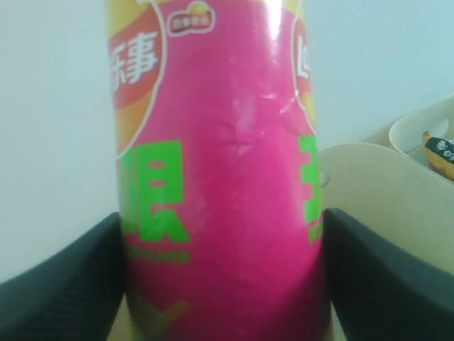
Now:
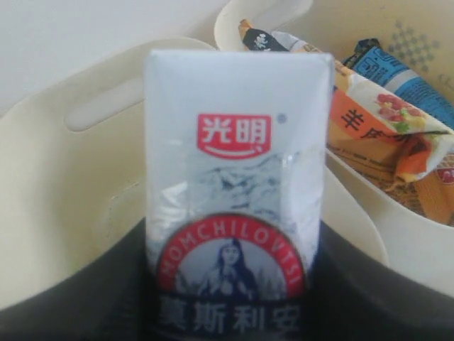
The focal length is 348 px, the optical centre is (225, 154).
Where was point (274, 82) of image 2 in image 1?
out of view
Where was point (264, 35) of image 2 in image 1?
[444, 142]
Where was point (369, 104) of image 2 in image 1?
out of view
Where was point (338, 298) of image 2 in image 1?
on the gripper
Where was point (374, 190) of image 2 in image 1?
out of view
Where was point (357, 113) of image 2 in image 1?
out of view
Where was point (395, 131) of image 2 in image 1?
out of view
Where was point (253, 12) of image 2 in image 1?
[409, 132]
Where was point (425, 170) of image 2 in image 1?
out of view
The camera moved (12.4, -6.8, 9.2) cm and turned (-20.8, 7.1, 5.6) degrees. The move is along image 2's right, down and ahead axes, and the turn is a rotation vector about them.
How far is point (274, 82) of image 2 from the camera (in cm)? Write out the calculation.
In image 1: out of view, so can't triangulate
Estimated depth ≈ 8.0 cm
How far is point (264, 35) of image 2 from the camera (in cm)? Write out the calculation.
In image 1: (444, 142)
Lens distortion: small
With the camera's turn undone = (444, 142) rotated by (20.8, -7.1, -5.6) degrees = (396, -7)
Parallax in x = 396 - 264 = 132 px
Pixels from centre = 396 - 225 = 171 px
Depth = (focal length · move right - pixels from centre · move ahead) / parallax = (348 · 12.4 - 171 · 9.2) / 132 = (4315.2 - 1573.2) / 132 = 2742 / 132 = 20.8 cm
